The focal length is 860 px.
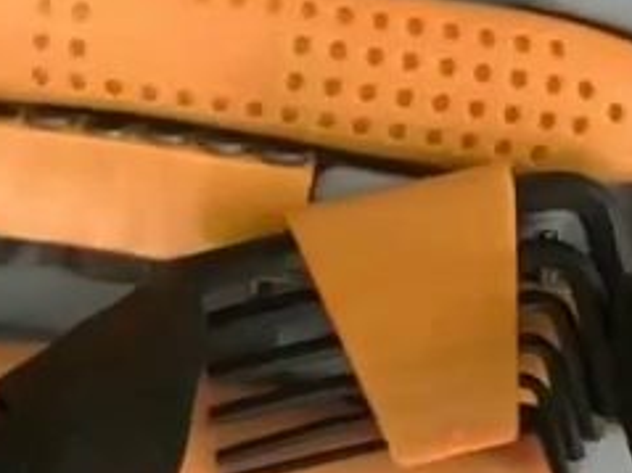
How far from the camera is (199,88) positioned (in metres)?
0.112

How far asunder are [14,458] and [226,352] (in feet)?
0.176

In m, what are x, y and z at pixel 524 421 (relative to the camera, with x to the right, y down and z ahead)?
(0.028, 0.025, 0.116)

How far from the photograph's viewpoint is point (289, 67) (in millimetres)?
111

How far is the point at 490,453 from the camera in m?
0.116

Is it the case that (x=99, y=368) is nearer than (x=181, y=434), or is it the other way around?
(x=99, y=368)

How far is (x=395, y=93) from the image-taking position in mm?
110

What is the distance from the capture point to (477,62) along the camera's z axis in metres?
0.109

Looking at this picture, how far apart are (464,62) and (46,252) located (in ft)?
0.210

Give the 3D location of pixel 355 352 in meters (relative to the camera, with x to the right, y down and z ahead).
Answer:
(0.005, 0.014, 0.108)

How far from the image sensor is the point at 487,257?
0.105 m

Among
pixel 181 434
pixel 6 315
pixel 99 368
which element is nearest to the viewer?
pixel 99 368

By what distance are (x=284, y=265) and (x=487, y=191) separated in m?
0.028

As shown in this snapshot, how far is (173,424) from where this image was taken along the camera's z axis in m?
0.097

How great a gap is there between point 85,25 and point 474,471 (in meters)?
0.078

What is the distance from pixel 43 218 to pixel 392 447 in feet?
0.181

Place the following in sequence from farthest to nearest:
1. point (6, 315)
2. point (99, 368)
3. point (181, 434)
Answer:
1. point (6, 315)
2. point (181, 434)
3. point (99, 368)

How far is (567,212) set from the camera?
0.361 feet

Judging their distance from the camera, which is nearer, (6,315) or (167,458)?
(167,458)

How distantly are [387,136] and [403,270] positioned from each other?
0.060 feet

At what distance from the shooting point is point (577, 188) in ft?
0.355

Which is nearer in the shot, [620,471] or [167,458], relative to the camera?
[167,458]

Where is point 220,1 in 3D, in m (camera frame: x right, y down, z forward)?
(-0.012, -0.030, 0.110)
